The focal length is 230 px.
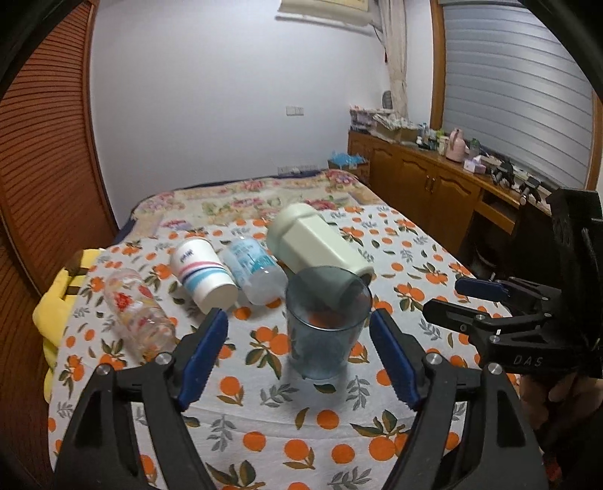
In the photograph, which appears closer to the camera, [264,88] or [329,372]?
[329,372]

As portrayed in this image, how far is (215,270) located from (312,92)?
2.26m

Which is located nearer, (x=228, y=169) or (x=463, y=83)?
(x=463, y=83)

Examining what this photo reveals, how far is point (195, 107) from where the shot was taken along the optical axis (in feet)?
5.29

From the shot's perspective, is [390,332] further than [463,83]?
No

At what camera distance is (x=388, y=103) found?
2001 millimetres

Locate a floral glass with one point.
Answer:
(138, 313)

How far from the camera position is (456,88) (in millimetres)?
1258

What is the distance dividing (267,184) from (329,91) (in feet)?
4.55

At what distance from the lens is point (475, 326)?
4.40 inches

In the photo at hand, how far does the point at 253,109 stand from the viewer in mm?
1822

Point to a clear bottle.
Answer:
(254, 273)

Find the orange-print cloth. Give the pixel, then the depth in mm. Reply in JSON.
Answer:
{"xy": [263, 444], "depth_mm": 149}

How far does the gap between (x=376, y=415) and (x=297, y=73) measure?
240.1 centimetres

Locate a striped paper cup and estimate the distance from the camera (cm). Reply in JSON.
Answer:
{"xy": [203, 271], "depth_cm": 25.2}

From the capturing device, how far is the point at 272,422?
0.554 feet

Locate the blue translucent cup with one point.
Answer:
(326, 320)

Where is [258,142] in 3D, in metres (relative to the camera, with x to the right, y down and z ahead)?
(-0.395, -1.035, 2.024)

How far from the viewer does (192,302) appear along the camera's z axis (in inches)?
11.13

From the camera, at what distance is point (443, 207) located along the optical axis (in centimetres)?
133.3

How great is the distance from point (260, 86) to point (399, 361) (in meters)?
2.27

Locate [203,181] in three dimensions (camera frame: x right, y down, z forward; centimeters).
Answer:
(-94.2, -67.1, 204.8)
